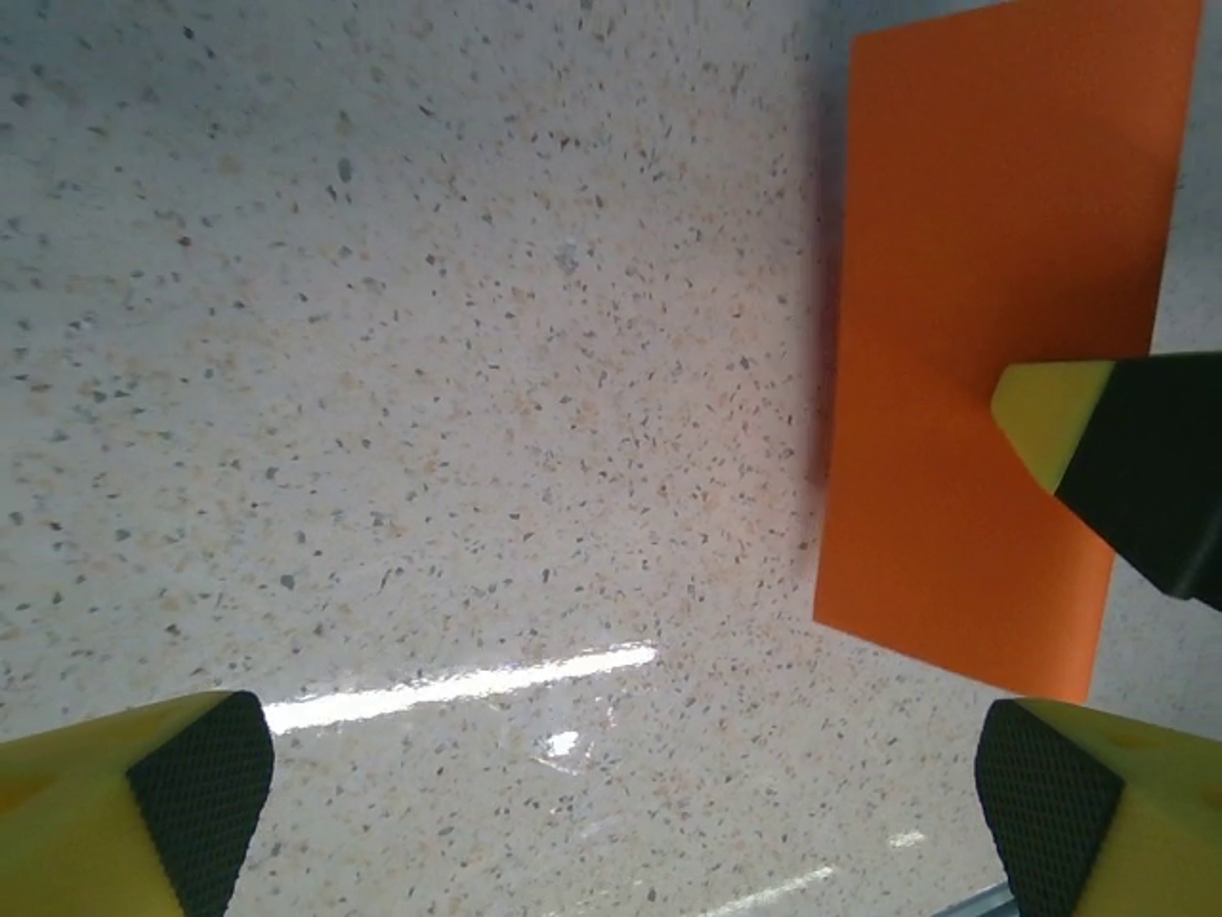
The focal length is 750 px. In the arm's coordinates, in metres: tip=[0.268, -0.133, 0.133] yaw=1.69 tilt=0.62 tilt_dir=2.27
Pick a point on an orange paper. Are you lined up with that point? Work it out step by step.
Orange paper: at (1016, 128)
Going straight down, the gripper lands at: (386, 524)
Offset right in the image ≈ 0.157 m
Offset up in the image ≈ 0.105 m
Image right, in the arm's axes = (cos(yaw), sin(yaw)) = (cos(1.69), sin(1.69)) = (-0.119, 0.993)
Image up, in the arm's axes = (-sin(yaw), cos(yaw)) = (-0.993, -0.119)
Move = offset right × image right + offset up × image up = 0.157 × (-0.119, 0.993) + 0.105 × (-0.993, -0.119) = (-0.123, 0.143) m
New position = tip + move = (0.268, -0.133) + (-0.123, 0.143) = (0.145, 0.010) m
Distance to move = √((-0.123)² + 0.143²) = 0.189 m
Lined up (within 0.02 m)? 0.189 ≥ 0.02, so no
